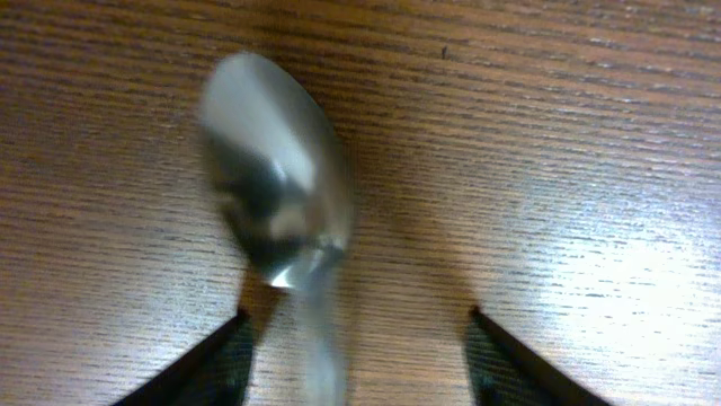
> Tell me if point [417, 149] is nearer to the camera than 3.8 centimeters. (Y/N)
N.
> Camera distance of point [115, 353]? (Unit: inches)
Point [115, 353] sits about 4.0 inches away.
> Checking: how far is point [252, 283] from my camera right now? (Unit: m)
Approximately 0.091 meters.
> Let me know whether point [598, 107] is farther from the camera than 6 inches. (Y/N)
N.
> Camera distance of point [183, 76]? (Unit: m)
Its depth is about 0.068 meters.
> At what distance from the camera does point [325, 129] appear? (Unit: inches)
Estimated at 2.8 inches.
